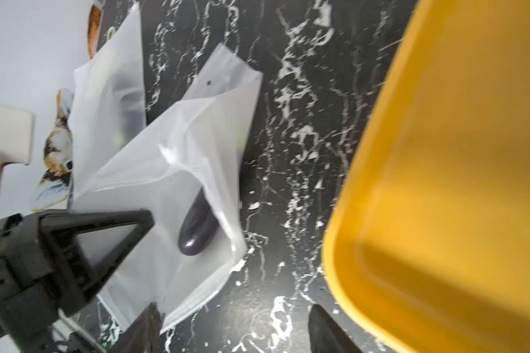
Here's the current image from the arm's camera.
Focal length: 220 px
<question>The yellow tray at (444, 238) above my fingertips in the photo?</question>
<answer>yes</answer>
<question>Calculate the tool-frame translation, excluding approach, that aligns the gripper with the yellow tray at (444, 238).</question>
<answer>right: 18.0 centimetres; down: 3.4 centimetres</answer>
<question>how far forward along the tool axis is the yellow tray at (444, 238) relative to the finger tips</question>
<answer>about 9.4 centimetres</answer>
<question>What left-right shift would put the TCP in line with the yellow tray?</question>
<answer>right: 18.0 centimetres</answer>
